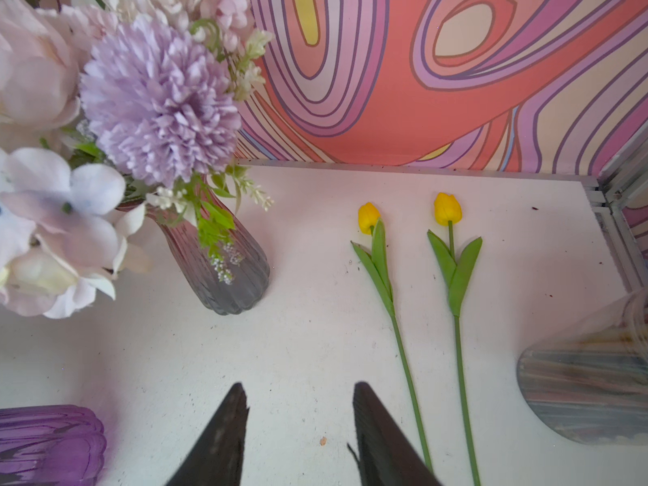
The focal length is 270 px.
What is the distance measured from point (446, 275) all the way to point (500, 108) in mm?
244

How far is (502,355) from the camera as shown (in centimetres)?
32.1

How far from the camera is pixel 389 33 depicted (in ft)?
1.211

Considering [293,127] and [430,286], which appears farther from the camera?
[293,127]

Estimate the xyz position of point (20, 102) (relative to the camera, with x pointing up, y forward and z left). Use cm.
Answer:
(5.3, 9.7, 12.2)

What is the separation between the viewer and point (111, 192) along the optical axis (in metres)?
0.104

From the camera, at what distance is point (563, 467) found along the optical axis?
268 mm

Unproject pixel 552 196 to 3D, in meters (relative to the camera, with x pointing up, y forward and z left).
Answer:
(0.064, 0.434, -0.332)

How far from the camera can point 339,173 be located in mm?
497

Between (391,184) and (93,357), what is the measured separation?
1.665 ft

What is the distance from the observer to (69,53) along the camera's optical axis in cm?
11.1

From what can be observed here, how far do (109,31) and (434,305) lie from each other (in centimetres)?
37.5

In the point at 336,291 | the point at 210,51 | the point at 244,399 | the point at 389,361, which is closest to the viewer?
the point at 244,399

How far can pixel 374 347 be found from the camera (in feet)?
1.091

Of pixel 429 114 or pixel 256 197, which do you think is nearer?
pixel 256 197

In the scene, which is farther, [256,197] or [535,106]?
[535,106]

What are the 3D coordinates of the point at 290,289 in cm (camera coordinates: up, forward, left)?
(-6.1, 37.9, 5.0)

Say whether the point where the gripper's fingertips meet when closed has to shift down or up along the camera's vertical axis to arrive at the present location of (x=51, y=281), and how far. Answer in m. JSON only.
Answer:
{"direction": "up", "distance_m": 0.037}

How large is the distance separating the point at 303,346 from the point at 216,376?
0.366ft

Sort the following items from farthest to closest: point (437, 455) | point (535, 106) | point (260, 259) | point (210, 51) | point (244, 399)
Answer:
1. point (535, 106)
2. point (260, 259)
3. point (437, 455)
4. point (210, 51)
5. point (244, 399)

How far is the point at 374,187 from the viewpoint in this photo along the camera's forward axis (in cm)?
47.2

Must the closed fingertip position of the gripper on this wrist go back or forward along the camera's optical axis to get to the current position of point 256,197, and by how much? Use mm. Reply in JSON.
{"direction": "forward", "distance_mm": 49}

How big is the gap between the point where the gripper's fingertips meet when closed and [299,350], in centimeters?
25.2

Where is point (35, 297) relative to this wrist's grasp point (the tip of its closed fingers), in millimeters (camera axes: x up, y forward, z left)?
(29, 7, 111)

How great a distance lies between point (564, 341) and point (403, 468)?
0.891ft

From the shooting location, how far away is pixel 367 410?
82 mm

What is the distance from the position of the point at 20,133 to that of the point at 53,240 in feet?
0.164
